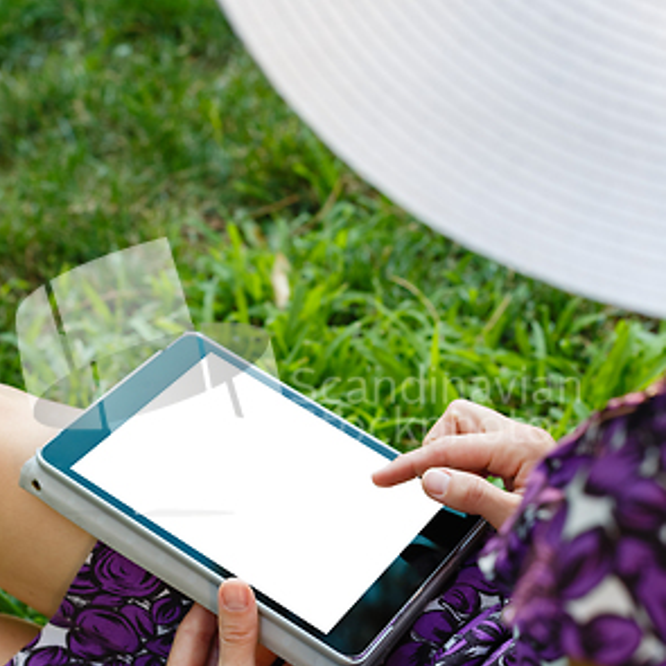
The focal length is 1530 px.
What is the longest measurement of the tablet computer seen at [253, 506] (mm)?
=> Roughly 215 mm
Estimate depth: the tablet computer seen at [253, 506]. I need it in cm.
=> Roughly 85.0 cm
